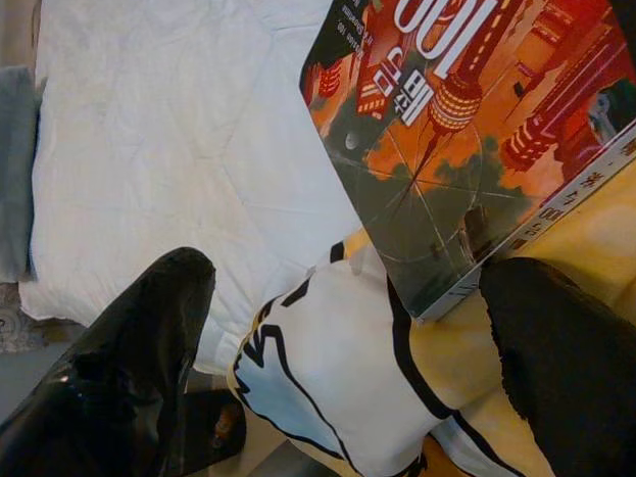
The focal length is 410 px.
the spot at (320, 334) or the spot at (487, 39) in front:
spot at (487, 39)
the spot at (399, 360) camera depth (inches):
5.2
the spot at (37, 167) distance from viewpoint (inches):
30.7
the spot at (439, 459) distance from viewpoint (inches):
6.9
the spot at (546, 224) distance from viewpoint (inches):
3.9
the spot at (341, 388) camera distance (inches):
6.0
straight-line distance the spot at (439, 459) to the spot at (487, 39) (inches):
6.3
